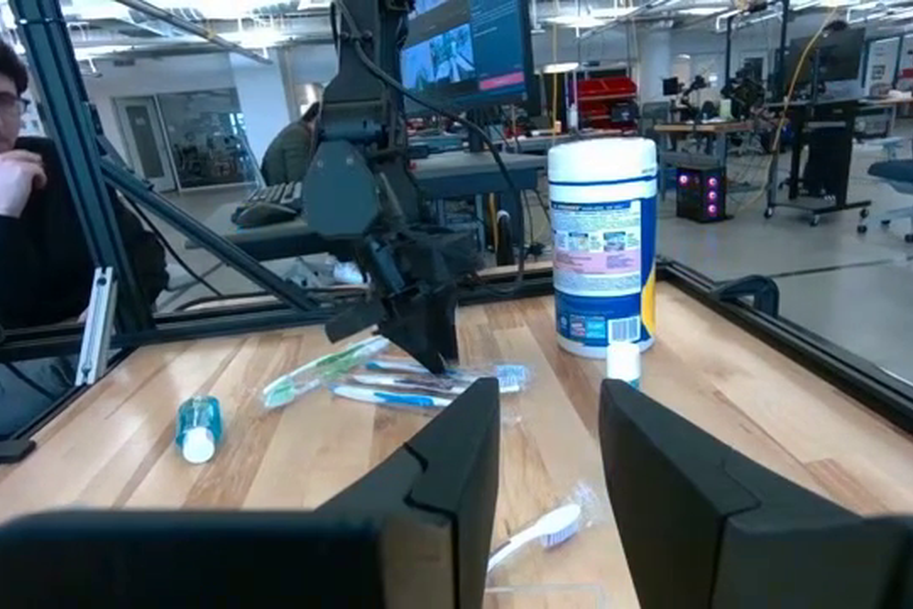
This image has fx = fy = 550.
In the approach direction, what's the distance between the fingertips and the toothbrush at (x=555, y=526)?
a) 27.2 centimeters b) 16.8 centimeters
b
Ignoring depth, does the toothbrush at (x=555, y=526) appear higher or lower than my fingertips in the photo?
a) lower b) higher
a
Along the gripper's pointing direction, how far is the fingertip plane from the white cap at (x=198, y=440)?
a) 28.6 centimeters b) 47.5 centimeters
a
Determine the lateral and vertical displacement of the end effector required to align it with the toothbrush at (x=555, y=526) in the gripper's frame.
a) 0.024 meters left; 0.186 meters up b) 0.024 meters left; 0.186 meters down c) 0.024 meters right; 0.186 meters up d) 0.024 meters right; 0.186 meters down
d
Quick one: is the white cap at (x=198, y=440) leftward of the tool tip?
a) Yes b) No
a
